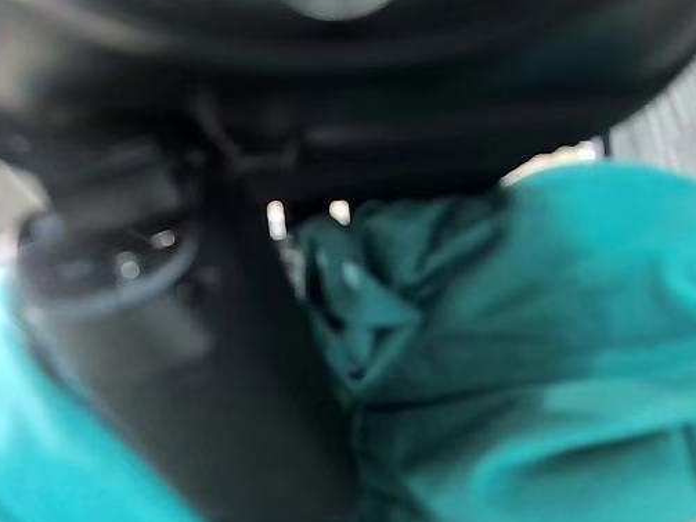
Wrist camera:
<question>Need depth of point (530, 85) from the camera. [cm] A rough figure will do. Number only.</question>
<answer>7</answer>
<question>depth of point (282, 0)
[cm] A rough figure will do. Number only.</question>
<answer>6</answer>
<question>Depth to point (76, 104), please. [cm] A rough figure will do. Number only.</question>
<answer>7</answer>
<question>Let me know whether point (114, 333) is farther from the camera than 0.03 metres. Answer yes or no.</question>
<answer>Yes</answer>
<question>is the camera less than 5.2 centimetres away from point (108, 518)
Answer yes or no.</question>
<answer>No</answer>
